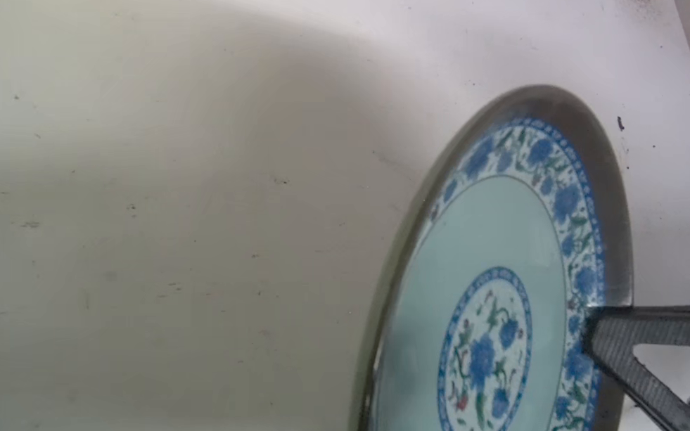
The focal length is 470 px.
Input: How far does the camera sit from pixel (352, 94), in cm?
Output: 23
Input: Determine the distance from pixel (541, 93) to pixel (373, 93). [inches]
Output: 5
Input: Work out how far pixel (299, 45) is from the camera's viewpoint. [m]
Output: 0.21
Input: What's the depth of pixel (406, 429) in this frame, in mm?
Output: 121
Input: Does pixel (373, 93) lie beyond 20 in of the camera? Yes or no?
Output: no
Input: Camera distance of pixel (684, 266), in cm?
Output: 44
